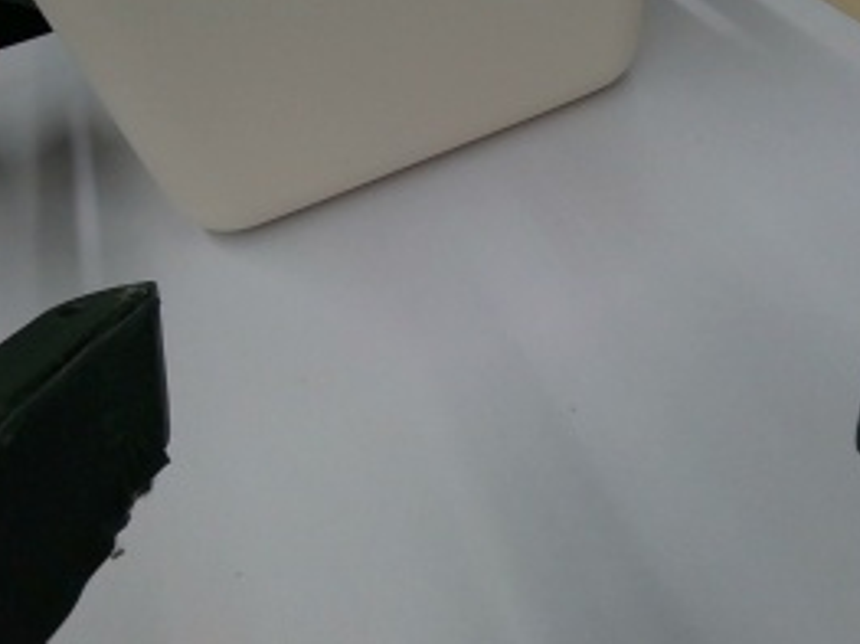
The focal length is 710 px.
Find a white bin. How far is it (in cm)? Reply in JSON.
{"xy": [322, 14], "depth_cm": 26.4}
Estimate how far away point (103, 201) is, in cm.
36.5
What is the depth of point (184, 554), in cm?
23.9
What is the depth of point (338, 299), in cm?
29.8
